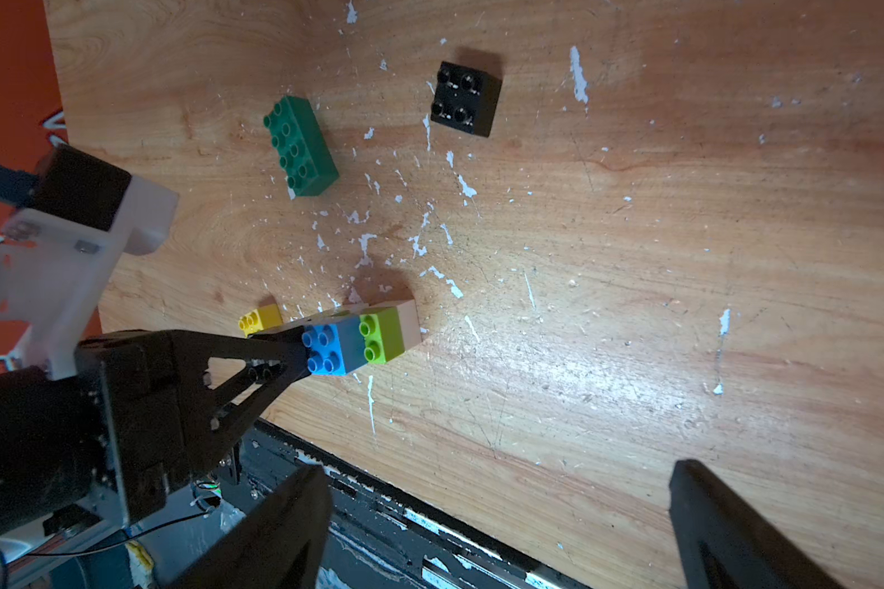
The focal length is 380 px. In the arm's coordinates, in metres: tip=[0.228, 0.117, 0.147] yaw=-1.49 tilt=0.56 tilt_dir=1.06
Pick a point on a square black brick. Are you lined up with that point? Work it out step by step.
Square black brick: at (467, 90)
Going straight down, the gripper lands at: (613, 328)
Gap right in the image ≈ -0.080 m
Gap up in the image ≈ 0.122 m
Image right, in the arm's axes = (cos(yaw), sin(yaw)) = (cos(-1.49), sin(-1.49)) = (0.081, -0.997)
Image up, in the arm's axes = (-sin(yaw), cos(yaw)) = (0.997, 0.081)
Move = gap right × image right + gap up × image up = -0.080 × (0.081, -0.997) + 0.122 × (0.997, 0.081) = (0.115, 0.090) m
Goal = tip + move = (0.228, 0.117) + (0.115, 0.090) = (0.343, 0.207) m
Length of the move = √(0.115² + 0.090²) = 0.146 m
Lined up (within 0.02 m)? 0.146 ≥ 0.02, so no
